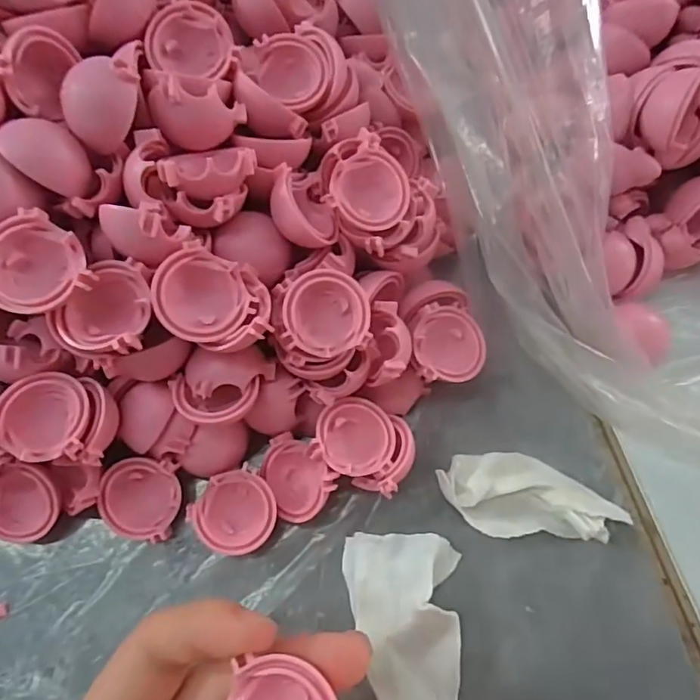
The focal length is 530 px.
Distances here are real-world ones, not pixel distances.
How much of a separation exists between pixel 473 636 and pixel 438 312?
12.0cm

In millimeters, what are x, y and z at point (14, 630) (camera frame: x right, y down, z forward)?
(-119, 99, 188)

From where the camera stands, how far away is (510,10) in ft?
0.657

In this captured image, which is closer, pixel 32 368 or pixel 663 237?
pixel 32 368

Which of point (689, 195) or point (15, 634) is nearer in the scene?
point (15, 634)

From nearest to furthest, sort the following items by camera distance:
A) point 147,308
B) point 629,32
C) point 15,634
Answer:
point 147,308 → point 15,634 → point 629,32

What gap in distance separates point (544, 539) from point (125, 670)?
0.149m

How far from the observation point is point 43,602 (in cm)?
19.3

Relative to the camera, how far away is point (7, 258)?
15.9 cm

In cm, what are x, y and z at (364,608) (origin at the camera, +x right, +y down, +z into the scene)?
(0.5, 9.2, 18.9)

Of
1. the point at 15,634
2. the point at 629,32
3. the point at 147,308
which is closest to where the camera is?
the point at 147,308

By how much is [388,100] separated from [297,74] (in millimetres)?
40

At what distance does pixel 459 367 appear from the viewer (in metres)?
0.207

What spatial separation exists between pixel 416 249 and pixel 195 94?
92mm

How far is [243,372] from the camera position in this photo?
187mm

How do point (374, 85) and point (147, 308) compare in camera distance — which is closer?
point (147, 308)

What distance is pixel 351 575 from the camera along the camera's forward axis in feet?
0.638

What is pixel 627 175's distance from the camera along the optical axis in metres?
0.206

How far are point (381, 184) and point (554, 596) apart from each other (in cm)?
16.7

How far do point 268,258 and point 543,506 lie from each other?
0.453 feet

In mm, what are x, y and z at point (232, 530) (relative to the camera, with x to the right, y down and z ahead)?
(-44, 67, 198)

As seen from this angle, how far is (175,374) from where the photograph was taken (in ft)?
0.627

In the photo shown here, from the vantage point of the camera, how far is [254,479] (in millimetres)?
195
